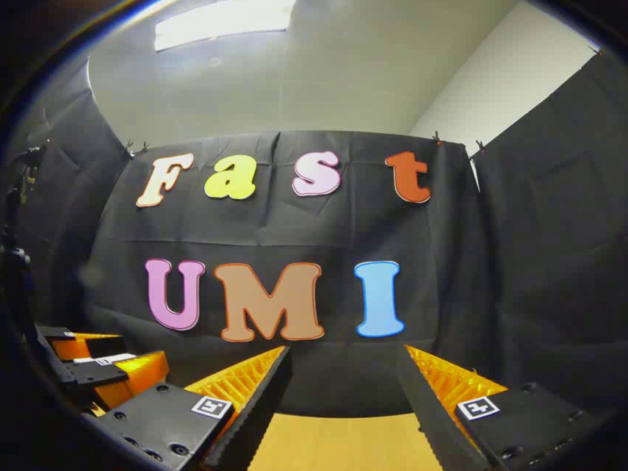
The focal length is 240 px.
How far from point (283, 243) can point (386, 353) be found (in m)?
0.573

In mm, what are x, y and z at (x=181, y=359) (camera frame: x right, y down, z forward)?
(-538, 517, 712)

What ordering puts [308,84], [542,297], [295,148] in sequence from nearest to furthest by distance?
[542,297]
[295,148]
[308,84]

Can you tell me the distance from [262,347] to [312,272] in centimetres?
35.3

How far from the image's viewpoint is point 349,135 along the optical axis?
1.113m

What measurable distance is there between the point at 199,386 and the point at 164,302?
3.009 feet

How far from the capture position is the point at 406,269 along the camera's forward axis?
2.706ft

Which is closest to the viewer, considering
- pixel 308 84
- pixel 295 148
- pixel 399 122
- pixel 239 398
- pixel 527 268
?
pixel 239 398

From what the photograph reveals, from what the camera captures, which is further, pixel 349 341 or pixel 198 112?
pixel 198 112

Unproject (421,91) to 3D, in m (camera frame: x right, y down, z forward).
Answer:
(0.928, -1.582, 1.730)

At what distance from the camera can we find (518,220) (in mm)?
679

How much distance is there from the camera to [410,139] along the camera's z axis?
1082mm

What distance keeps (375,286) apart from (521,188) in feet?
2.416

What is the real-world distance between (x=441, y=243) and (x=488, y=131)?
0.891 m

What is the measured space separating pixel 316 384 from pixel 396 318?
39.1 cm

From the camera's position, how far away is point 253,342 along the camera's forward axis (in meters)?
0.742

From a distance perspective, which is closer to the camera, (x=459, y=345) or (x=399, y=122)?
(x=459, y=345)

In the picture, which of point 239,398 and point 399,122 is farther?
point 399,122

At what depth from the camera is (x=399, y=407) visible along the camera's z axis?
2.026 feet

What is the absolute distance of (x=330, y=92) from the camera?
6.181ft

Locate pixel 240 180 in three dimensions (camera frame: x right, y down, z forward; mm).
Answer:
(-322, -277, 1000)

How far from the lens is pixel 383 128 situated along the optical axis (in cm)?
238.2

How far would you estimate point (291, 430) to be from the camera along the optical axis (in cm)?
54.5
